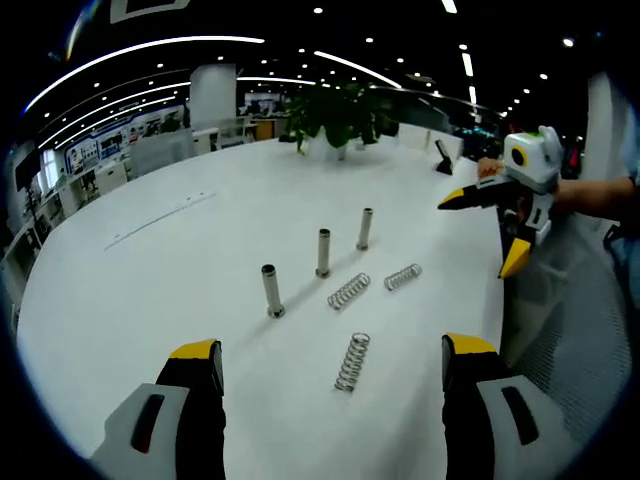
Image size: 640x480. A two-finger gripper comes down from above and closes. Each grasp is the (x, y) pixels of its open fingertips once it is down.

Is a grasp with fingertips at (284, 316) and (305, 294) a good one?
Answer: No

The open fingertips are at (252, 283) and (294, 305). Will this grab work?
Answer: Yes

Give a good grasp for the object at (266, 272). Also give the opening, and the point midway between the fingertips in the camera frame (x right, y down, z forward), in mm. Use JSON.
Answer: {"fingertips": [[254, 297], [290, 290]], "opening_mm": 33, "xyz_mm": [-50, 46, 183]}

